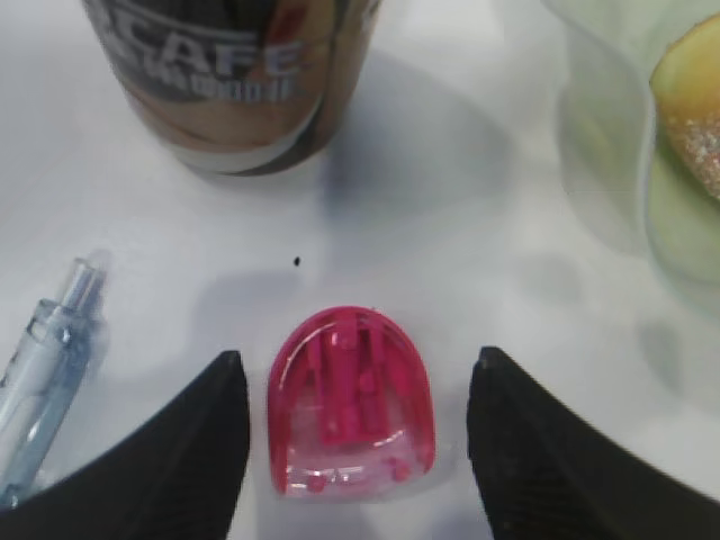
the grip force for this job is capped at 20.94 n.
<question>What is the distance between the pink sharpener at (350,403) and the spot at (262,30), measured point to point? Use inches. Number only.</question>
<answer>3.2</answer>
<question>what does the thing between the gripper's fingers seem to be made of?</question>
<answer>it looks like it's made of plastic.</answer>
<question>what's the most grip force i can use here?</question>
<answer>you can use up to 20.94 n.</answer>
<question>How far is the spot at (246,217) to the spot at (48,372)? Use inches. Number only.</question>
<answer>2.3</answer>
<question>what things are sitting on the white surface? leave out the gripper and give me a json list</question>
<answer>["brown cup with lettering", "pink arch-shaped object", "light blue pen-like object", "pale green see-through bowl with a golden-brown item in it"]</answer>
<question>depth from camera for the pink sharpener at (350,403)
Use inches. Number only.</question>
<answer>4.9</answer>
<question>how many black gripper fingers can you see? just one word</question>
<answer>two</answer>
